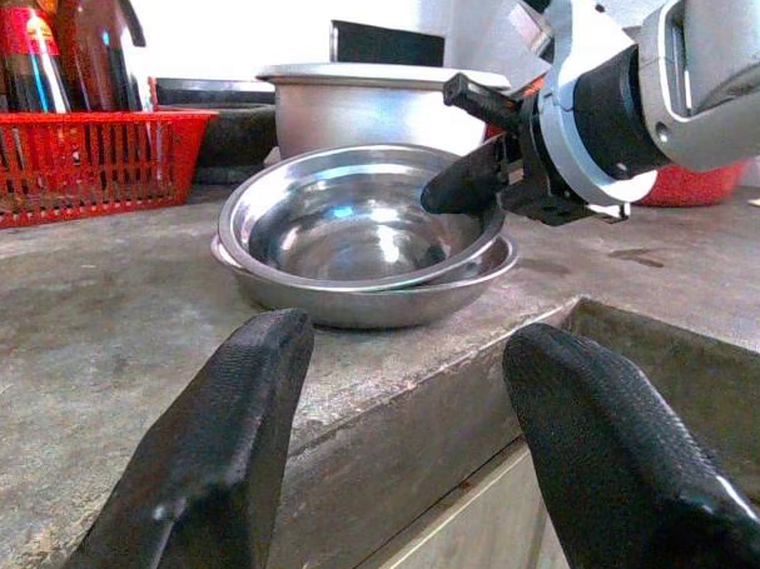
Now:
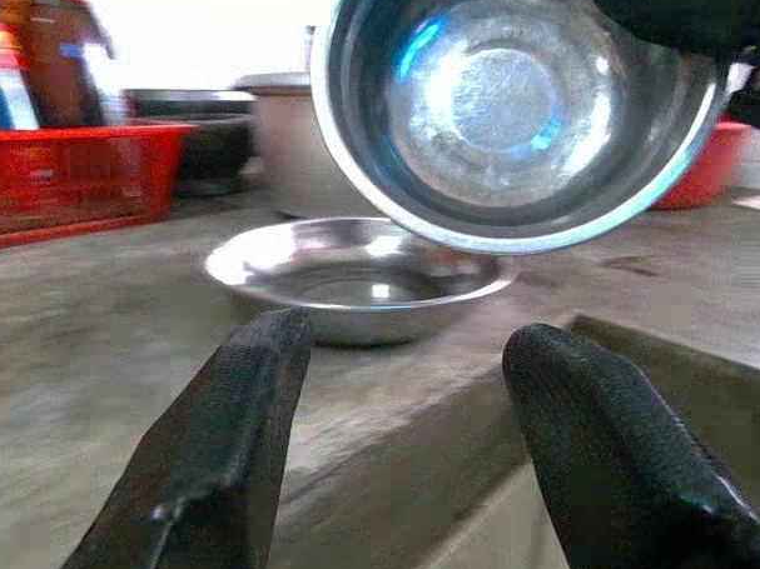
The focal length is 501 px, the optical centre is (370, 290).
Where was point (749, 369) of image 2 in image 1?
[749, 353]
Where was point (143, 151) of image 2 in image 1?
[167, 137]
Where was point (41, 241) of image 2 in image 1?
[71, 220]
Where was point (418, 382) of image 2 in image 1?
[428, 352]
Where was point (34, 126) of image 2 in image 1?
[64, 110]
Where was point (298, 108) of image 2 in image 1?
[318, 96]
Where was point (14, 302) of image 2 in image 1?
[49, 272]
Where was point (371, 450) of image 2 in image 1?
[382, 410]
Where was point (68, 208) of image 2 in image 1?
[95, 189]
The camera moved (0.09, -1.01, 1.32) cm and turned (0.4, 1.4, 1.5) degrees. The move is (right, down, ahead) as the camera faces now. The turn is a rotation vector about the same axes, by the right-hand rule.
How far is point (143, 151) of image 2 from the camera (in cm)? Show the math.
Match in image 1: (167, 137)
Lens distortion: small
Without the rotation = (167, 137) rotated by (-0.4, -1.4, -1.5) degrees = (149, 145)
Disparity in x = 149 − 143 = 6 px, too small to triangulate
Depth ≈ 42.2 cm
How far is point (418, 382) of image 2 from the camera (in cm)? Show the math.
Match in image 1: (428, 352)
Lens distortion: small
Without the rotation = (428, 352) rotated by (-0.4, -1.4, -1.5) degrees = (417, 354)
Disparity in y = 354 − 382 = -28 px
Pixels from centre = 354 − 290 = 64 px
Depth = (focal length × move down − pixels from centre × move ahead) / disparity = (501 × (-1.01) − 64 × 1.32) / (-28) = (-506.01 − 84.48) / (-28) = -590.49 / (-28) = 21.1 cm
